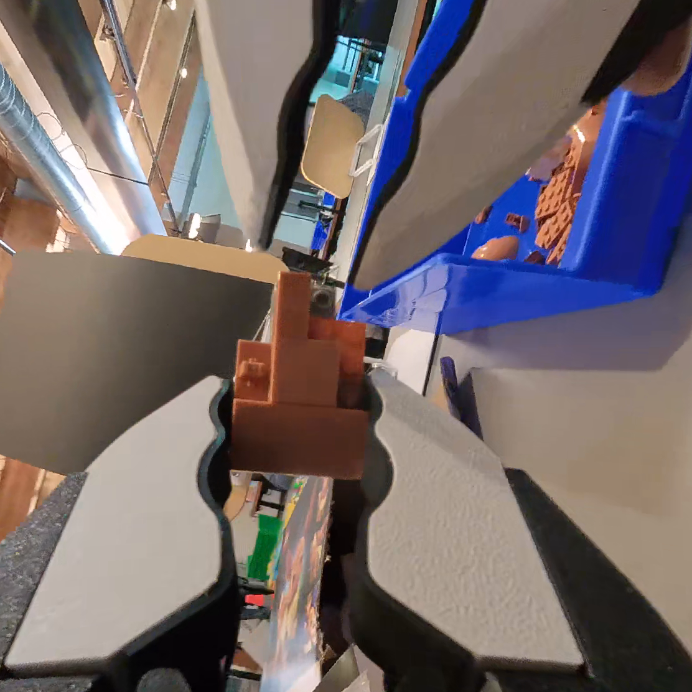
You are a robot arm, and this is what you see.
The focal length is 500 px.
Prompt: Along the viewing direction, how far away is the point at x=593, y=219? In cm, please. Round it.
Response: 22 centimeters.

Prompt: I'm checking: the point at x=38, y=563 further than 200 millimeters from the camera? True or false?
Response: False.

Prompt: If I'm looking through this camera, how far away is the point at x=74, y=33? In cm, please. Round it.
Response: 306 centimeters.

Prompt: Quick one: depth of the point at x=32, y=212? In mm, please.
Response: 4443 millimeters.

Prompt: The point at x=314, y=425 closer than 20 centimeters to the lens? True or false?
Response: True.

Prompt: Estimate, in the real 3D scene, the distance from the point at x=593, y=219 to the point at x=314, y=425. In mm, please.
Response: 162 millimeters.

